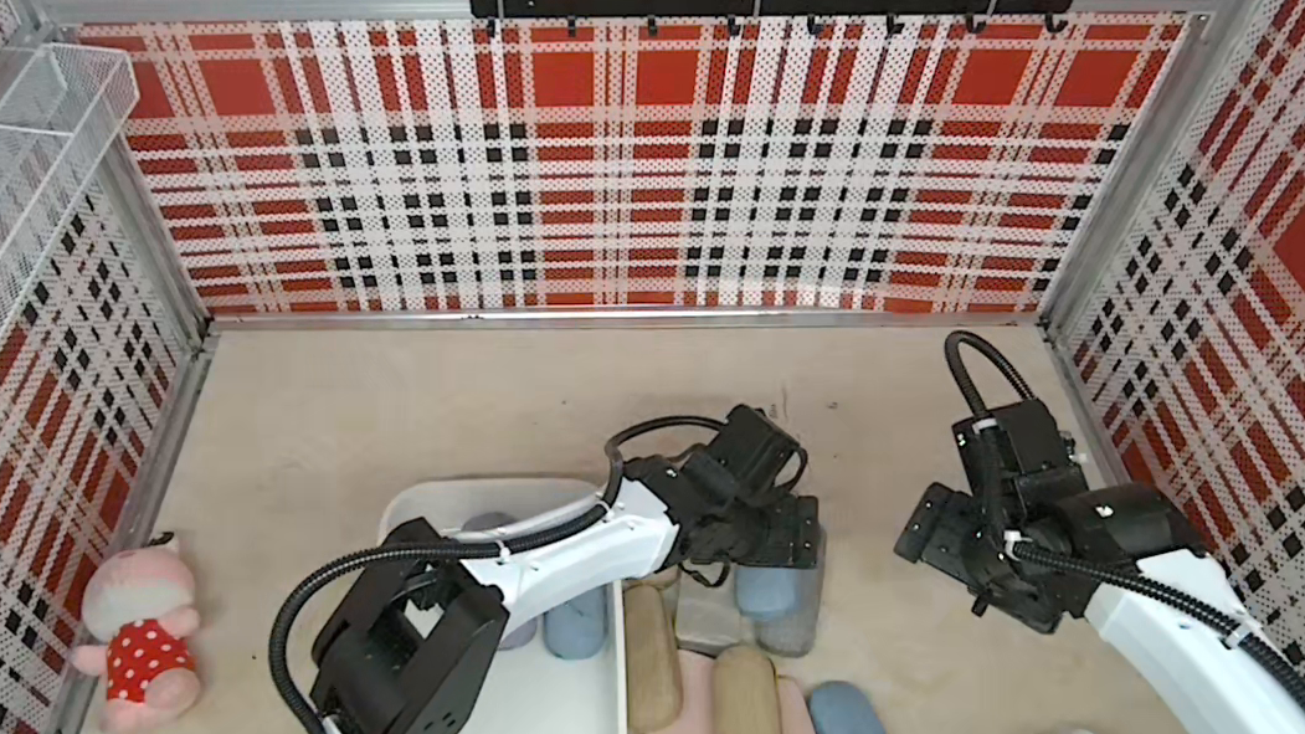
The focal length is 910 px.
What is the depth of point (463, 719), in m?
0.551
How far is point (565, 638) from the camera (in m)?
0.917
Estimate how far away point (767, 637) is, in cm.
91.5
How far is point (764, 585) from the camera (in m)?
0.903
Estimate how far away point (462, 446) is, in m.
1.117
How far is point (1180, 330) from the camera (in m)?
1.026
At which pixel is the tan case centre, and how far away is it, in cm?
(748, 698), 83.0 cm
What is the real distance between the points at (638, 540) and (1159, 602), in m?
0.310
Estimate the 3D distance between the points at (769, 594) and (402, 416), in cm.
50.1
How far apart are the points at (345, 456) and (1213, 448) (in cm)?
97.0
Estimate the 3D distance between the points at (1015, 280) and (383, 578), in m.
1.014
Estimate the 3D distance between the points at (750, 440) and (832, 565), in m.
0.332
